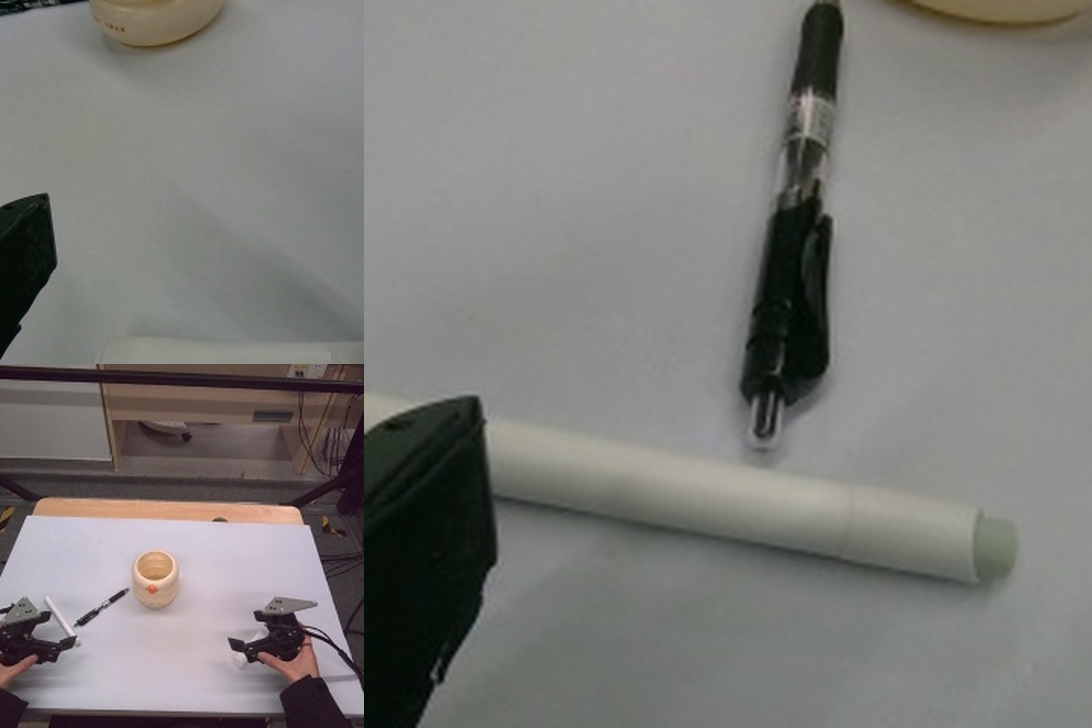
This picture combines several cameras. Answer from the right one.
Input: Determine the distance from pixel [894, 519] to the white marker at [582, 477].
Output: Around 0.052 m
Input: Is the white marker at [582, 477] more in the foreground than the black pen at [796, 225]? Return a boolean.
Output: True
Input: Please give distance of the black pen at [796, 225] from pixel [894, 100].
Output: Around 0.067 m
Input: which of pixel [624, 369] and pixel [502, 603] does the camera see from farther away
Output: Pixel [624, 369]
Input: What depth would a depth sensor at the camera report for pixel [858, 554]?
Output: Around 0.125 m
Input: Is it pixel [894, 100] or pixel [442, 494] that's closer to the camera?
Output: Pixel [442, 494]
